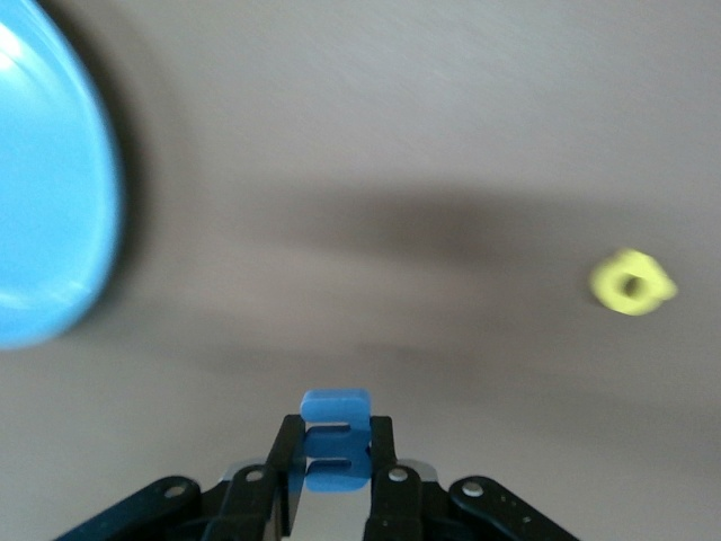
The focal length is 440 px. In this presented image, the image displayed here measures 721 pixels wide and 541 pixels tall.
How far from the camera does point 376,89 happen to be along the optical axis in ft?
0.619

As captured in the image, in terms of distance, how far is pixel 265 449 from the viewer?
0.261m

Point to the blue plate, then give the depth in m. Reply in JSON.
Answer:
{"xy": [46, 215], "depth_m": 0.227}

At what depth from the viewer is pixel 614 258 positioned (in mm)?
193

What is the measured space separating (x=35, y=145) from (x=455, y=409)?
25.4 centimetres

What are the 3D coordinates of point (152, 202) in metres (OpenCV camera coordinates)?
(-0.108, -0.037, 0.223)

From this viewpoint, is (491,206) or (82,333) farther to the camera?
(82,333)

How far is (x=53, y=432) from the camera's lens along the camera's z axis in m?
0.288

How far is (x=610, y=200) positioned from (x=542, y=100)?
5.2 cm

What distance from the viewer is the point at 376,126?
0.635 feet

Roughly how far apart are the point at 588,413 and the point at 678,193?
0.112 meters

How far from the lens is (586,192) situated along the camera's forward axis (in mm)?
187

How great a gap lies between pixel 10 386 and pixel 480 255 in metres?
0.305

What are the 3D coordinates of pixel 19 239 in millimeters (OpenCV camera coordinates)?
(-187, -19, 235)

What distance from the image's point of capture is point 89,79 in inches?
8.18

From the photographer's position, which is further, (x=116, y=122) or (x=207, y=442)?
(x=207, y=442)

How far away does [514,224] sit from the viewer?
0.197m

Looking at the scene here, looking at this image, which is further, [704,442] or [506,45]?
[704,442]
